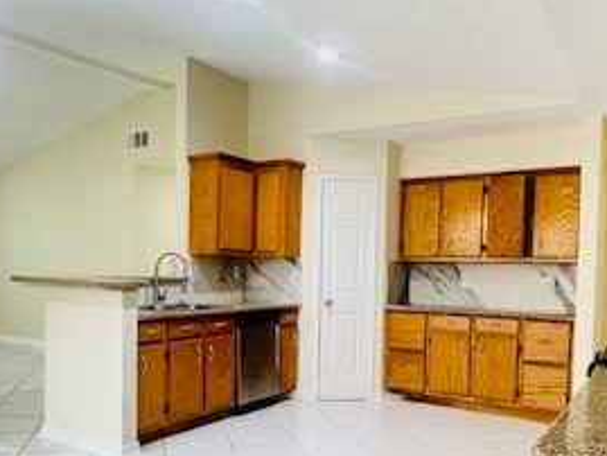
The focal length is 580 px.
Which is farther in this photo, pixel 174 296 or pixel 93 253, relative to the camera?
pixel 93 253

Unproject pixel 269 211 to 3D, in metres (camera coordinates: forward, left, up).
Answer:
(5.10, 0.34, 0.12)

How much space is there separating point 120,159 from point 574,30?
16.8 ft

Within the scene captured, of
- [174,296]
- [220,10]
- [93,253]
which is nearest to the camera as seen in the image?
[220,10]

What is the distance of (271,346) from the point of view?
15.6 ft

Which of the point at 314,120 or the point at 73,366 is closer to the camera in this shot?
the point at 73,366

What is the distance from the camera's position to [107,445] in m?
3.36

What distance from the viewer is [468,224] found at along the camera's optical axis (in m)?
5.26

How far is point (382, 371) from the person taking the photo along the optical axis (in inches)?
206

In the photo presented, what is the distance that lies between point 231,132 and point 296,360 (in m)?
2.10

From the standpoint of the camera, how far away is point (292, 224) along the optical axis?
16.8 feet

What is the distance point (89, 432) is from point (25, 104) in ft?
14.2

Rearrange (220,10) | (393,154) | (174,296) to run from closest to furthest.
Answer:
(220,10) < (174,296) < (393,154)

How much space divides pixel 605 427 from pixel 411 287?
4.41 metres

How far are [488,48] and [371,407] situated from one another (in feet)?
9.48

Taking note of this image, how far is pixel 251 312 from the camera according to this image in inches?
180

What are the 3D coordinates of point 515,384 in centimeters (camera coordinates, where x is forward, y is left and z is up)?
(473, -161, -126)

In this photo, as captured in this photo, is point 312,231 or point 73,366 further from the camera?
point 312,231

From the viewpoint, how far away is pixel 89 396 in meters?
3.48

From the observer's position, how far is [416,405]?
16.6 feet

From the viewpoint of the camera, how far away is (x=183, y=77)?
4724mm

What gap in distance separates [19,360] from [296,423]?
4.11 metres

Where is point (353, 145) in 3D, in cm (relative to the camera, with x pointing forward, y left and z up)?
(530, -38, 68)
